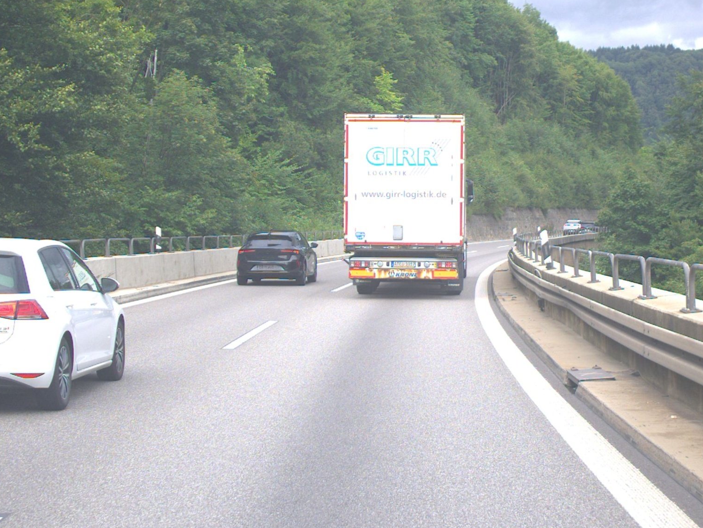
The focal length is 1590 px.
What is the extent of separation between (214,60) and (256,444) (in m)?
51.2

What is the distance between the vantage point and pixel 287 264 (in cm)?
3974

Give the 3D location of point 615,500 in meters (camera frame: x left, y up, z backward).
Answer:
(-1.50, -1.34, -9.04)

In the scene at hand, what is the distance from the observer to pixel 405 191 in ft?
108

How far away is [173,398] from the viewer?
47.0 feet

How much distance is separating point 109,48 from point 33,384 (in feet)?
90.5

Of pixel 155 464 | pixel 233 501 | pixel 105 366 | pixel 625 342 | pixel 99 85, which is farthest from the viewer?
pixel 99 85

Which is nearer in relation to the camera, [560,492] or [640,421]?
[560,492]

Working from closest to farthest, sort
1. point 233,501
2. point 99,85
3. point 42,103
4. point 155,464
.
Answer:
point 233,501, point 155,464, point 42,103, point 99,85

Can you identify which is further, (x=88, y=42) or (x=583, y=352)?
(x=88, y=42)

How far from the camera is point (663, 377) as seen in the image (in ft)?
48.0

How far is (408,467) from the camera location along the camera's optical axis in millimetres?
10291

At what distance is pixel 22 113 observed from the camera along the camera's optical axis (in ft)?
117

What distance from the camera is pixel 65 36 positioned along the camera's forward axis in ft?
127

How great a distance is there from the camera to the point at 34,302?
12.2m

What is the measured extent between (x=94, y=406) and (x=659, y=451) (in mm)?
5125

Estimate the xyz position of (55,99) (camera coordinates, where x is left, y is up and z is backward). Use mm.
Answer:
(6837, 3766, -36873)

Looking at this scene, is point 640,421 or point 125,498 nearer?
point 125,498

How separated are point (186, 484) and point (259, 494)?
0.58 meters

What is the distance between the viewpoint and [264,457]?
10669 millimetres

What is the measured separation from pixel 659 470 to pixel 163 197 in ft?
149

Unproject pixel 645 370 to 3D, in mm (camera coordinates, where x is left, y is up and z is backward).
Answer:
(-2884, -1036, -15563)

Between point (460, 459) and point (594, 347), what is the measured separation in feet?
27.3
